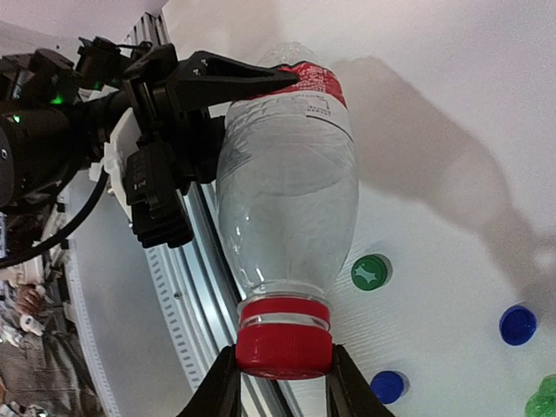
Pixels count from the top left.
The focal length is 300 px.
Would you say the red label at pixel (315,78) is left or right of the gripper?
right
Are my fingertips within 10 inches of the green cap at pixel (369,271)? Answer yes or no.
yes
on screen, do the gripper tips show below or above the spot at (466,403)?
above
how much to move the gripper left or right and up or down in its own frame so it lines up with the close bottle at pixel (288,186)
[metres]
right 0.003 metres and up 0.045 metres
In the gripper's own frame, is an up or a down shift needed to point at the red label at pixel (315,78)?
up
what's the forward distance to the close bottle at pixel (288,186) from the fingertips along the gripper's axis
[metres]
0.049 metres
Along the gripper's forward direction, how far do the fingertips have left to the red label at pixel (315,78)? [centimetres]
12.2 centimetres
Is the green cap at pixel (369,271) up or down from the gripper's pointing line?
down
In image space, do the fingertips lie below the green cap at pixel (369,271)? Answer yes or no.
yes
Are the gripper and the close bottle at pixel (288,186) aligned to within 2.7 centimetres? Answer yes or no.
no
